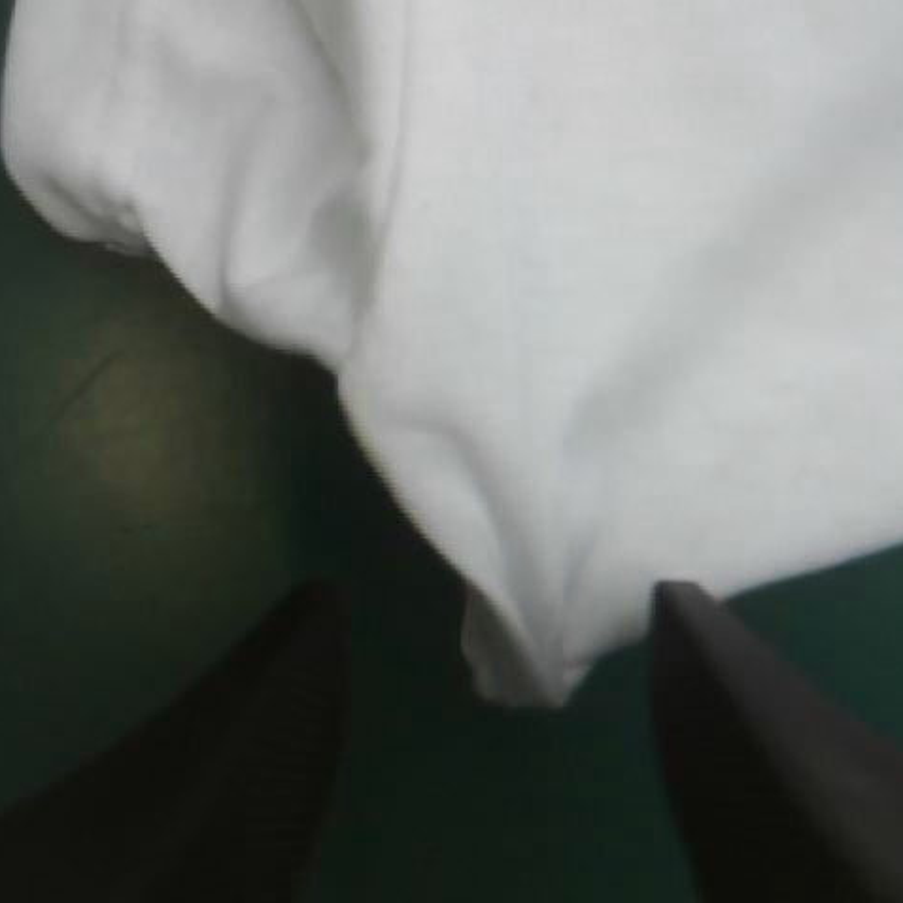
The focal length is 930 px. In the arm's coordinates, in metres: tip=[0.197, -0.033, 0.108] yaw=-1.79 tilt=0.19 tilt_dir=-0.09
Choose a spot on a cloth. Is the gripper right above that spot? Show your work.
Cloth: at (711, 289)
Spot straight below the gripper: (507, 632)
Gap right in the picture ~ 0.030 m
Gap up in the picture ~ 0.044 m
Picture right, in the arm's axes = (cos(yaw), sin(yaw)) = (cos(-1.79), sin(-1.79)) = (-0.217, -0.976)
Picture up, in the arm's axes = (-sin(yaw), cos(yaw)) = (0.976, -0.217)
Move = gap right * picture right + gap up * picture up = 0.030 * (-0.217, -0.976) + 0.044 * (0.976, -0.217) = (0.036, -0.039) m
Target = tip + move = (0.197, -0.033) + (0.036, -0.039) = (0.233, -0.072) m
Distance to move = sqrt(0.036**2 + (-0.039)**2) = 0.053 m
Lined up (within 0.02 m)? 0.053 >= 0.02, so no
